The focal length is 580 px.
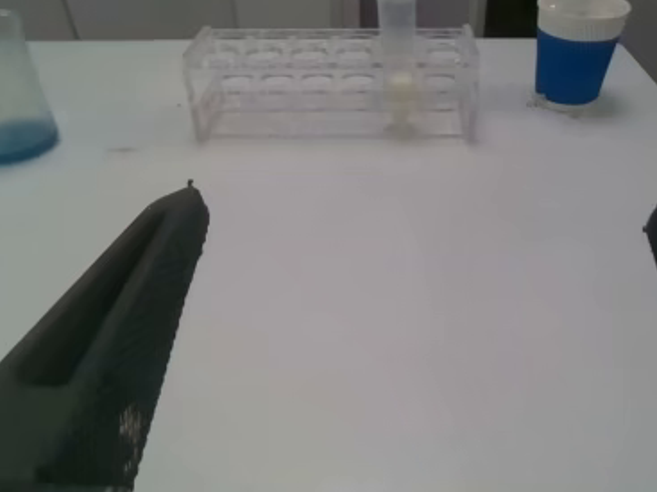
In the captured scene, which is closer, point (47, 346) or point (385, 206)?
point (47, 346)

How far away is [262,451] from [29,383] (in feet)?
0.689

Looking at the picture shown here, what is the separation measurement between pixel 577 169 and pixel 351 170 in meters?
0.178

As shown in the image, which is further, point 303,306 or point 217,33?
point 217,33

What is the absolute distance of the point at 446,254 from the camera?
37.5cm

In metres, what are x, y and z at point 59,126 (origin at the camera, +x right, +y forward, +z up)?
(-0.242, 0.548, 0.109)

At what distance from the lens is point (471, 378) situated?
0.301 m

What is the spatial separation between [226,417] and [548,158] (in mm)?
320

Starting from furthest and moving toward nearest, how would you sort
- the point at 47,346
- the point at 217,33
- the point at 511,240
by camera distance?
the point at 217,33 → the point at 511,240 → the point at 47,346

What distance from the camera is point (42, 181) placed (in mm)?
475

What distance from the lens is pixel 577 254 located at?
1.200ft

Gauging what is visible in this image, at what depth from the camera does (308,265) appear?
37.7 centimetres

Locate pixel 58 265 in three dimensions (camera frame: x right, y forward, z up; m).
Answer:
(-0.175, 0.395, -0.013)

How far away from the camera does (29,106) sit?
486 millimetres

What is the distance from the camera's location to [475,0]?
45.84 inches

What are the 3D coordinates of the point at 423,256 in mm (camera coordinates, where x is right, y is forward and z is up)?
(62, 375, -7)

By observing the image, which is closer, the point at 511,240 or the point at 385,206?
the point at 511,240

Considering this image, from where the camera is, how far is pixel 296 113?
1.674ft

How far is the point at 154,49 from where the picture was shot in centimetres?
68.4

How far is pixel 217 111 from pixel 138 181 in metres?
0.100

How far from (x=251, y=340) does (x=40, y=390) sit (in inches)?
9.92

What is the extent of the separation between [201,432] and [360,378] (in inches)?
3.27

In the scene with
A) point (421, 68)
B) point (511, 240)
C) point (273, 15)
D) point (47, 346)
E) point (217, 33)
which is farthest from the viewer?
point (273, 15)
